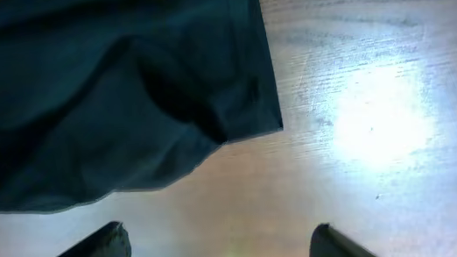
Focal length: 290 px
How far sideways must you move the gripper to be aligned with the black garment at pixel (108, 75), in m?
0.072 meters left
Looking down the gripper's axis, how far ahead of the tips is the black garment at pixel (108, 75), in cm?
Approx. 10.8 centimeters
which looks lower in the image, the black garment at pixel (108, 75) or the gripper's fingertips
The gripper's fingertips
